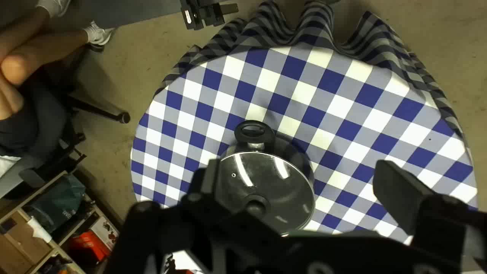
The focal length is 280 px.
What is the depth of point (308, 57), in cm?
55.8
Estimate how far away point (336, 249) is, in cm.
9.0
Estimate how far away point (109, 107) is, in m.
1.834
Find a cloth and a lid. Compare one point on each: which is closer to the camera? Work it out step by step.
Cloth: at (349, 96), depth ≈ 57.7 cm
Lid: at (263, 185), depth ≈ 63.7 cm
Comparison: 57.7 < 63.7
Closer to the camera: cloth
